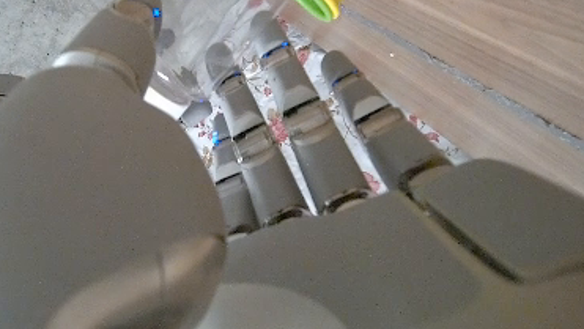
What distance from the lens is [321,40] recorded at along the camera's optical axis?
0.602 metres

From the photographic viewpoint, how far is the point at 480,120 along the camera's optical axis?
0.363 metres

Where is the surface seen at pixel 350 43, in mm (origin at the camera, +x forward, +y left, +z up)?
(474, -71, 146)

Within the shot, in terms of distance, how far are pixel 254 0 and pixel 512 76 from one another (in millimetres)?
179

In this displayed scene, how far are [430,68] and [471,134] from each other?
0.127 m

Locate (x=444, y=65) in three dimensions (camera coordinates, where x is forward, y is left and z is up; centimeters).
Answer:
(30.6, -11.6, 7.3)

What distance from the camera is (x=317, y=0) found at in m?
0.241

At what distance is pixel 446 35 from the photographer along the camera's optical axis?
0.258 meters

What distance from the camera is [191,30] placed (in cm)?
13.5

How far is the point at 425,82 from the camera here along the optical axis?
0.386 m

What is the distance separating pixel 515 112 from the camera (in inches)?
11.34

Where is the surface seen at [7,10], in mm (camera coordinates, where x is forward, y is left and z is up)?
(575, 563, 282)

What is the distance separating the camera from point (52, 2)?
24.48 inches

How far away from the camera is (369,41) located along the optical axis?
0.402 m
